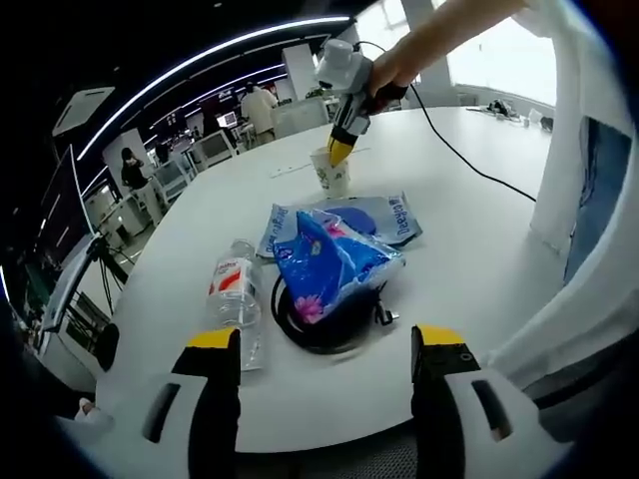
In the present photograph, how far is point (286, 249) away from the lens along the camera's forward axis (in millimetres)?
255

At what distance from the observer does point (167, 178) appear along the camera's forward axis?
2.171m

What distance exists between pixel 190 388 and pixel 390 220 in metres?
0.272

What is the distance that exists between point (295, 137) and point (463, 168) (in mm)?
811

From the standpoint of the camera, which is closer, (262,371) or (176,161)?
(262,371)

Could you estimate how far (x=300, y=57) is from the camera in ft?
13.844

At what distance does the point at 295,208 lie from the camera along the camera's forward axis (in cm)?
34.4

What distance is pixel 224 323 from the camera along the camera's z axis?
177 mm

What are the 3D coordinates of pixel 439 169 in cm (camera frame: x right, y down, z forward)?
(24.2, -14.4, 38.5)

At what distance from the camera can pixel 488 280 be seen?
0.576 feet

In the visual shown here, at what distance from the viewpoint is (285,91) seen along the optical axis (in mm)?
4871

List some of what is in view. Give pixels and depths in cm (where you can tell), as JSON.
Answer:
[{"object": "black cord", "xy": [469, 165]}, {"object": "coiled black cable", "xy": [320, 327]}, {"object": "paper cup", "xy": [331, 175], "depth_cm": 35.4}, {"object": "blue tissue pack", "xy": [334, 259], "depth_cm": 19.6}, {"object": "clear water bottle", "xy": [235, 289]}, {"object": "white table", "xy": [469, 270], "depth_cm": 19.5}]

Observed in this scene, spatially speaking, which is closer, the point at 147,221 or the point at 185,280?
the point at 185,280

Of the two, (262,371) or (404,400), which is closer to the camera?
(404,400)

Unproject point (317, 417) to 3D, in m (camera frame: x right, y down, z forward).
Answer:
(-0.007, 0.148, 0.125)

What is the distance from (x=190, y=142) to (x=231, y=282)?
365.2 centimetres

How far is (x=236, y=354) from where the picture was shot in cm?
8.6

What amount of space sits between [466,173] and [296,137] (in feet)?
2.688
